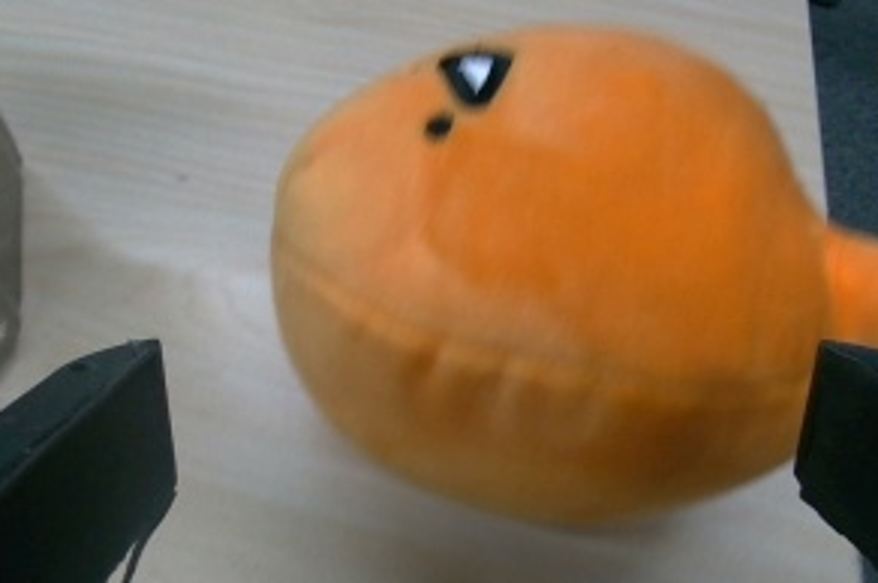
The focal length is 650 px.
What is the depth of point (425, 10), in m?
0.32
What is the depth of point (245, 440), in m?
0.20
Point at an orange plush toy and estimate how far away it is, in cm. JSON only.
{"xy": [566, 274], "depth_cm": 11.4}
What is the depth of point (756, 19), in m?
0.32
